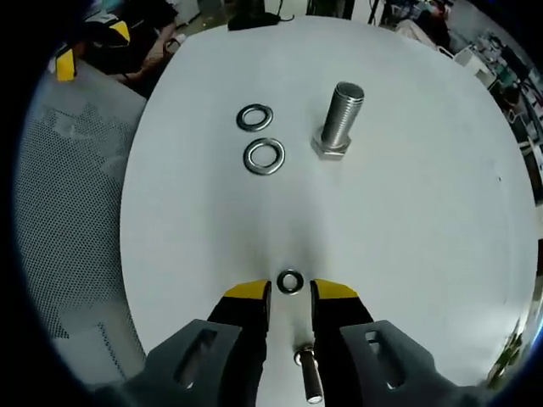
Measured from the camera, the spot at pixel column 232, row 130 sits behind the spot at pixel column 396, row 210 by 0.9 inches.
The spot at pixel column 424, row 236 sits 5.1 inches from the camera.
Measured from the camera, the spot at pixel column 350, row 235 is 5.2 inches away.
Measured from the camera, the farther of the spot at pixel column 395, row 260 and the spot at pixel column 423, row 168 is the spot at pixel column 423, row 168.
The z-distance from the camera to the spot at pixel column 244, row 166 is 5.9 inches.
